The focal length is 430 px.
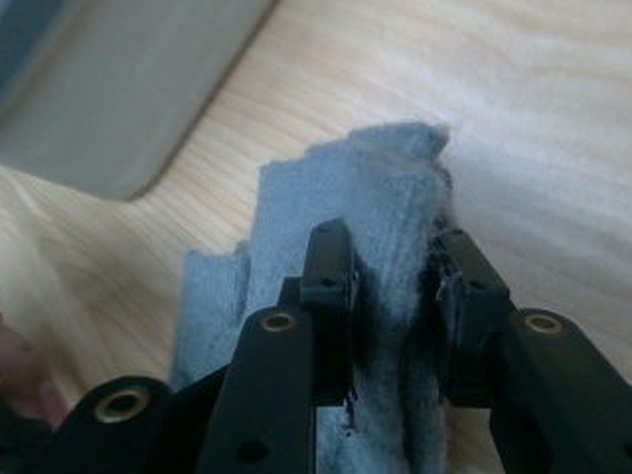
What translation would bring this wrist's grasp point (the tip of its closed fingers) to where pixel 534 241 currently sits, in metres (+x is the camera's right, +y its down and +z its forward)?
(0.051, -0.005, 0.016)

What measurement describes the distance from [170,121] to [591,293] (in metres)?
0.183

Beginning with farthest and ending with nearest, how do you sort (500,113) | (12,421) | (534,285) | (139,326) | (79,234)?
(79,234) > (139,326) > (500,113) > (534,285) > (12,421)

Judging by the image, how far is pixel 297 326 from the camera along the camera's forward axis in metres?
0.070

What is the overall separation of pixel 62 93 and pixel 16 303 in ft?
0.444

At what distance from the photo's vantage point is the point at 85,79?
16.6 centimetres

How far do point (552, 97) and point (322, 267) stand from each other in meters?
0.109

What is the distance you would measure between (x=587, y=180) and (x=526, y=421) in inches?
3.71

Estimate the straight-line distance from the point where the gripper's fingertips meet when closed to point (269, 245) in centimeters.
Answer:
3.6

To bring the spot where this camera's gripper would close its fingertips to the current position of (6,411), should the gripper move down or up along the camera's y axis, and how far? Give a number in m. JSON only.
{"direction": "down", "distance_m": 0.024}

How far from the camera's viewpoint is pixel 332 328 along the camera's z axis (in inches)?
3.03

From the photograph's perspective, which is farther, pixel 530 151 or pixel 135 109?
pixel 135 109

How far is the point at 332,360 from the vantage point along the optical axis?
7.9cm

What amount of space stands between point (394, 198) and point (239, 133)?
13.2cm

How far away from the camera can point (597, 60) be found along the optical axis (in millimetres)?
135

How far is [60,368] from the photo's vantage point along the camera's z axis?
0.209 meters

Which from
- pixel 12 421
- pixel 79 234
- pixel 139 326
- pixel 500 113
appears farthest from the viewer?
pixel 79 234

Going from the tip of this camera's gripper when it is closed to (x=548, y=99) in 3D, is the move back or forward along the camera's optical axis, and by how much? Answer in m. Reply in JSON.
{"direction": "forward", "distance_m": 0.027}

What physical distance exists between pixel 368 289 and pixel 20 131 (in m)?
0.147

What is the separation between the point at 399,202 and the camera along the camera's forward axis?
3.34 inches

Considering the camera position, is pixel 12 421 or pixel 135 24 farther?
pixel 135 24

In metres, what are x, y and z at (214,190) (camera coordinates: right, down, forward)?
(-0.045, -0.021, 0.197)

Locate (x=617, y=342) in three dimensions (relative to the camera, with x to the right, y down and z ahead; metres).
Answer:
(0.082, 0.029, 0.111)

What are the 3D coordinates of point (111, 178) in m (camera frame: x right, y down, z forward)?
(-0.092, -0.026, 0.201)

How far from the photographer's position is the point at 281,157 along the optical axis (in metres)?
0.185

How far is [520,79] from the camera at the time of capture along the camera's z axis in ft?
0.477

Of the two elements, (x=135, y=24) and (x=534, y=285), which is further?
(x=135, y=24)
